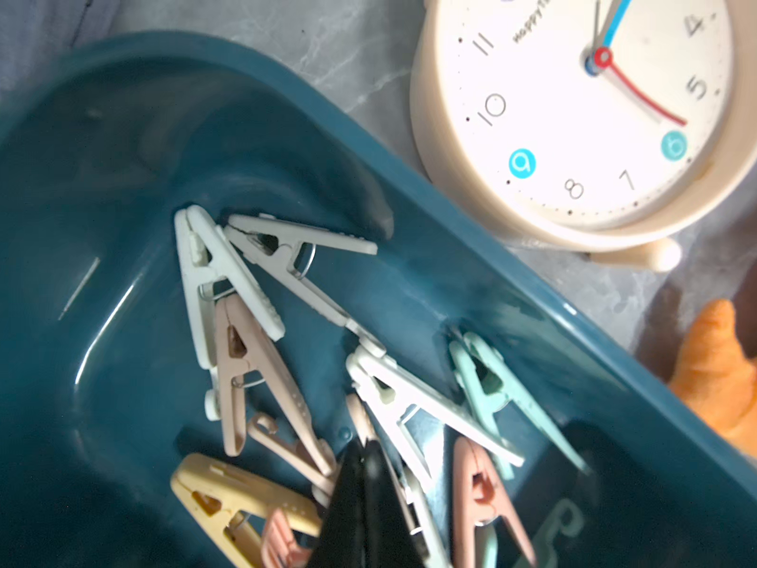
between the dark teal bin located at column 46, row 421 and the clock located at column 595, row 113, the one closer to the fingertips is the dark teal bin.
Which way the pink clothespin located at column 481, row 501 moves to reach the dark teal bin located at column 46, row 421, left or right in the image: left.
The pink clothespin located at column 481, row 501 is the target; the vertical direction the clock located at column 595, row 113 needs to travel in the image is down.
